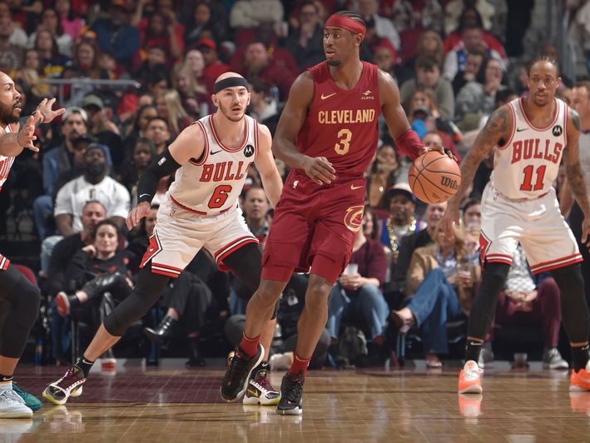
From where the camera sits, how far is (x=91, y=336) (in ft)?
63.9

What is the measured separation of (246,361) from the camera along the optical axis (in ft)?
40.5

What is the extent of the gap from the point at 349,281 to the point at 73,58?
1037 cm

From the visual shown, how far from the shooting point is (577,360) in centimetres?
1429

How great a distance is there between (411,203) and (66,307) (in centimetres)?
449

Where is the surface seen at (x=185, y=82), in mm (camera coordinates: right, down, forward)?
(-1394, -1759, 26601)

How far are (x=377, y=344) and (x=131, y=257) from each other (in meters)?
2.51

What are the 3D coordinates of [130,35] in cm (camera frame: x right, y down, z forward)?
(-234, -264, 2976)

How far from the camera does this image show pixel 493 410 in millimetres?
12166

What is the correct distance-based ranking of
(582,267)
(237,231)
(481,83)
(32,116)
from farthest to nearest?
(481,83)
(582,267)
(237,231)
(32,116)

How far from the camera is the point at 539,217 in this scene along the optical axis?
1412 cm

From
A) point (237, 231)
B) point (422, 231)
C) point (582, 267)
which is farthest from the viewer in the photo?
point (422, 231)

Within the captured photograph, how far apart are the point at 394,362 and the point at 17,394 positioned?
8065mm

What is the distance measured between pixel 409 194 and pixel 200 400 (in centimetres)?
821

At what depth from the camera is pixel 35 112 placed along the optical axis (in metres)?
11.1

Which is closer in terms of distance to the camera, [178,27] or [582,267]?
[582,267]

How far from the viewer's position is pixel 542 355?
19.9m

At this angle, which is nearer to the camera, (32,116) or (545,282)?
(32,116)

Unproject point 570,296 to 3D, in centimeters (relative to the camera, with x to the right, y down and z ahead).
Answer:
(186, 51, 1416)

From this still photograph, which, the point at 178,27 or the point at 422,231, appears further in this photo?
the point at 178,27

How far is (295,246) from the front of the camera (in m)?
11.7

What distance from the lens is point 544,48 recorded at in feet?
88.7

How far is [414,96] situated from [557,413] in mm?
13263
